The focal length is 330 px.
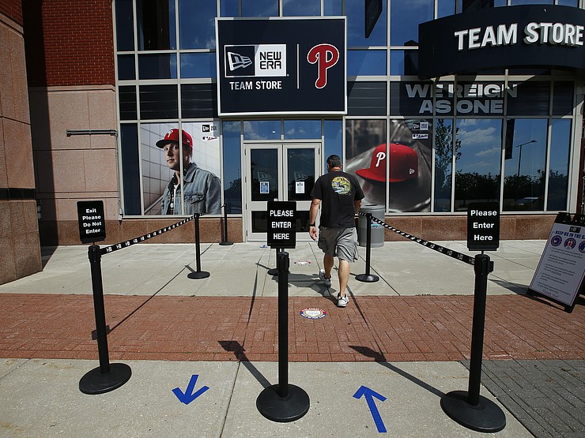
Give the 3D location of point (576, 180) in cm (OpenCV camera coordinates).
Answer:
(841, -115, 987)

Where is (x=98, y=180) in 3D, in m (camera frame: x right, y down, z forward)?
(-5.54, -1.11, 9.52)

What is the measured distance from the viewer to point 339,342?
3699 millimetres

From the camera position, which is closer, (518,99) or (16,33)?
(16,33)

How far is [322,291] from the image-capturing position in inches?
212

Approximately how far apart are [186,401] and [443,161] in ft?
30.8

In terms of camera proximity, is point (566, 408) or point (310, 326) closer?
point (566, 408)

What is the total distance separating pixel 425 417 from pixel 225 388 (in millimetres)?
1634

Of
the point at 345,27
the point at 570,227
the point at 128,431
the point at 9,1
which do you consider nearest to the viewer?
the point at 128,431

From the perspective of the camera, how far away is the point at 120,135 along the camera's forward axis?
9688 millimetres

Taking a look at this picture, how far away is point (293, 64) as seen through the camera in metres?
9.15

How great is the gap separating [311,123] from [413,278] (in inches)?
213

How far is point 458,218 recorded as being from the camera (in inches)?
388

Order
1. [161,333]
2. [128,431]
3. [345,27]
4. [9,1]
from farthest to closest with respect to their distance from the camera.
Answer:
[345,27]
[9,1]
[161,333]
[128,431]

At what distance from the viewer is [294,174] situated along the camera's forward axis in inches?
379

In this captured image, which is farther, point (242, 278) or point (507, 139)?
point (507, 139)

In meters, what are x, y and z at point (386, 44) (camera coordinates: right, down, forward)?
(2.70, -4.99, 9.54)

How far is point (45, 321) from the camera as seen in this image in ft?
14.1

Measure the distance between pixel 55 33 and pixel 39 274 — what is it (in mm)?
6793

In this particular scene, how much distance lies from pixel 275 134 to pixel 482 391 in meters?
8.05

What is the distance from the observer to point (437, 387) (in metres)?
2.92

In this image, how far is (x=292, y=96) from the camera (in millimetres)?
9234

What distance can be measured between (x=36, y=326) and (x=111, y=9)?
8.97 metres
